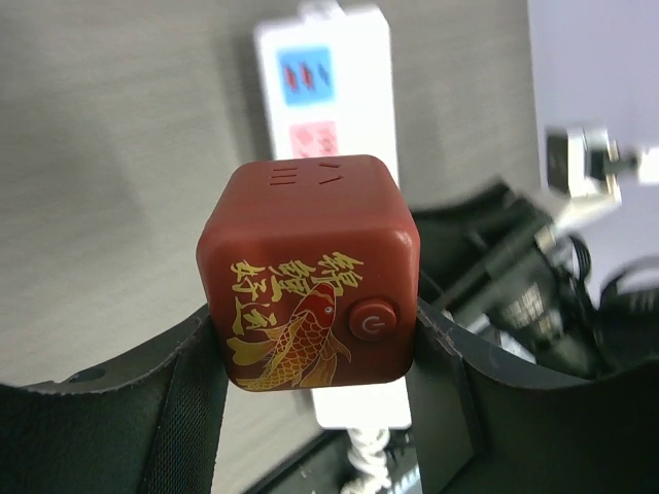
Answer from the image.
Estimate the distance from the camera to the plug seen at <309, 272>.

9.9 cm

Pixel <435, 319> vs pixel <380, 86>: is the first one nearer the camera? Answer yes or no.

Yes

Range to pixel <344, 374>?

11.4 cm

closer one? pixel <545, 344> / pixel <441, 468>

Pixel <441, 468>

So how far is the plug seen at <309, 272> from pixel <435, 319>?

3.8 cm

Give me the depth of pixel <422, 342>.

10.4 cm

What's the depth to pixel <117, 251>?

24.9 cm

